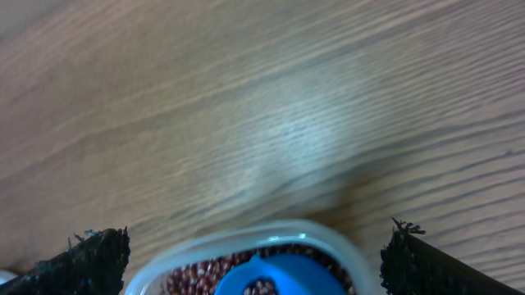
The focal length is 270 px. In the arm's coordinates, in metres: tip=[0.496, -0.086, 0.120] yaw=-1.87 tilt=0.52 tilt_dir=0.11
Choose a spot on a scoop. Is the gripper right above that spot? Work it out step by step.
Scoop: at (301, 278)
Going straight down, the gripper lands at: (295, 196)
Error right in the image ≈ 0.011 m
Error up in the image ≈ -0.034 m
Image right, in the arm's axes = (cos(yaw), sin(yaw)) = (cos(-1.87), sin(-1.87)) = (-0.295, -0.956)
Image up, in the arm's axes = (-sin(yaw), cos(yaw)) = (0.956, -0.295)
Move = error right × image right + error up × image up = 0.011 × (-0.295, -0.956) + (-0.034) × (0.956, -0.295) = (-0.036, 0.000) m
Goal = tip + move = (0.496, -0.086) + (-0.036, 0.000) = (0.460, -0.086) m
Length of the move = √((-0.036)² + 0.000²) = 0.036 m
Lined up (within 0.02 m)? 0.036 ≥ 0.02, so no
